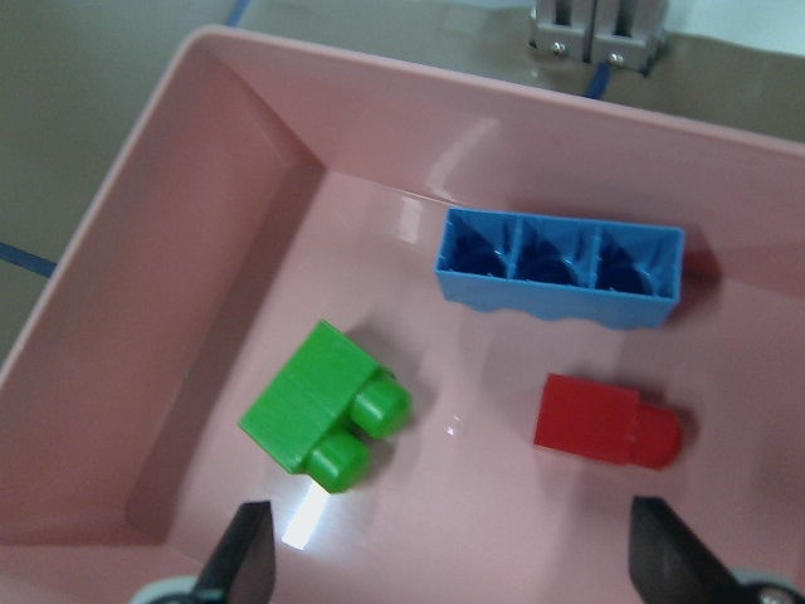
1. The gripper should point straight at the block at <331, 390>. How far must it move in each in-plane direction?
4.6 centimetres to the left and 0.6 centimetres up to line up with the block at <331, 390>.
